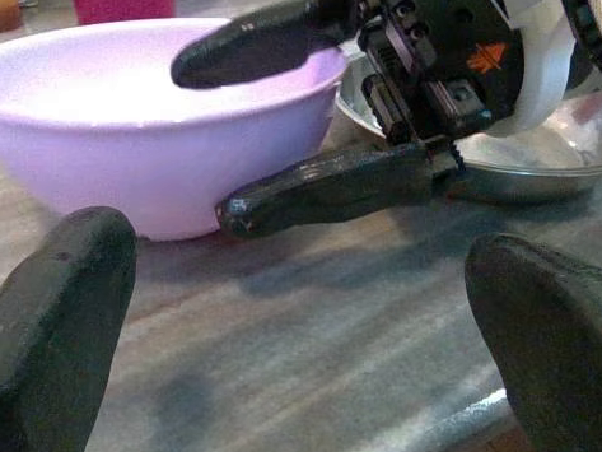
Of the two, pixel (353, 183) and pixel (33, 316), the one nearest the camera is pixel (33, 316).
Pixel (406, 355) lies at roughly 167 mm from the camera.
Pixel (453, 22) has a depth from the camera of 153 mm.
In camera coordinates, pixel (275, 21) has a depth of 176 mm.
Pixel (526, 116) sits 168 mm from the camera.
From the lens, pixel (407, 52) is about 157 mm away.
